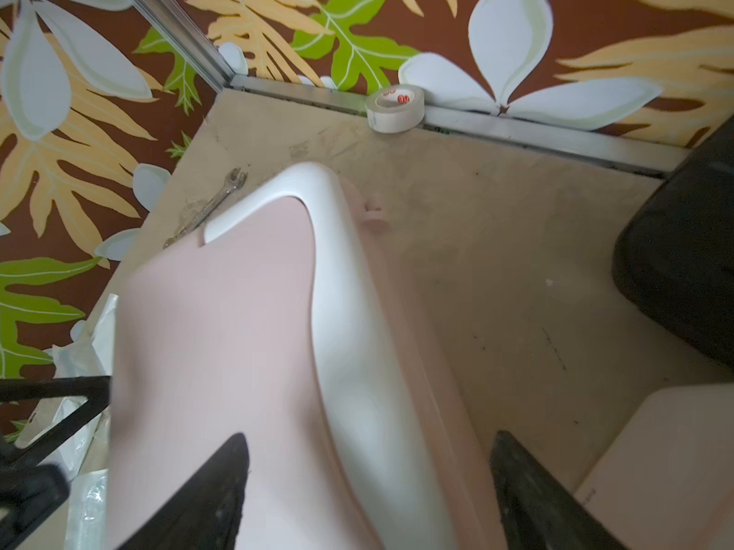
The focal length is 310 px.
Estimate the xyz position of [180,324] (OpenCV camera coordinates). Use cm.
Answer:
(-9.1, 2.3, 15.1)

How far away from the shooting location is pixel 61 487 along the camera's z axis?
0.118 metres

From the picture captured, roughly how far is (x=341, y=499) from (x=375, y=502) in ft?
0.040

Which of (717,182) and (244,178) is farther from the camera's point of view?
(244,178)

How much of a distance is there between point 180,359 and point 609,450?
0.256 m

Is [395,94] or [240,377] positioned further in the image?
[395,94]

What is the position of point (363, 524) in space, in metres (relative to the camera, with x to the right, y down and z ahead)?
(-0.001, 0.072, 0.096)

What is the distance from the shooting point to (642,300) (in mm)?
189

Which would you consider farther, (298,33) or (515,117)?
(298,33)

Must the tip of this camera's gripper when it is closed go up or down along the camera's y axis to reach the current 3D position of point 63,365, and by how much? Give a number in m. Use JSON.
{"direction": "down", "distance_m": 0.073}

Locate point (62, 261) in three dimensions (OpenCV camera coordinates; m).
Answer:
(-0.462, -0.019, 0.466)

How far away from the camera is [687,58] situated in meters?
0.200

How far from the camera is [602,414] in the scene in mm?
204

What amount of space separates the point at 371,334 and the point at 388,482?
43 mm

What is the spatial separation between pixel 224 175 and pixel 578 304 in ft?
1.428

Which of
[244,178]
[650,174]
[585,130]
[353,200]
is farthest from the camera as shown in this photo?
[244,178]

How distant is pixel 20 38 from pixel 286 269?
1.670 ft

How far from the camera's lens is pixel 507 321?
0.241 meters

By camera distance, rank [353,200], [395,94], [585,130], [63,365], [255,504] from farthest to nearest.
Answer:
[63,365], [395,94], [585,130], [353,200], [255,504]

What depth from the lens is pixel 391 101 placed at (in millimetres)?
351

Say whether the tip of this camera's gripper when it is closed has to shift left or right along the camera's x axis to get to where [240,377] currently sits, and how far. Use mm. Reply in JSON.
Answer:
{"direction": "left", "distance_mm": 53}

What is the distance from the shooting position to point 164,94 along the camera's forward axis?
1.625ft

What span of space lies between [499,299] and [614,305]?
74 millimetres

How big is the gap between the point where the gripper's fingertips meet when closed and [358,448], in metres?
0.008

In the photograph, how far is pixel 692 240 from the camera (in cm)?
15.9

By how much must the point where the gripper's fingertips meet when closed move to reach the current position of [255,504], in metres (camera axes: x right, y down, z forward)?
(-0.041, 0.027, 0.017)

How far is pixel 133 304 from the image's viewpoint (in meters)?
0.171
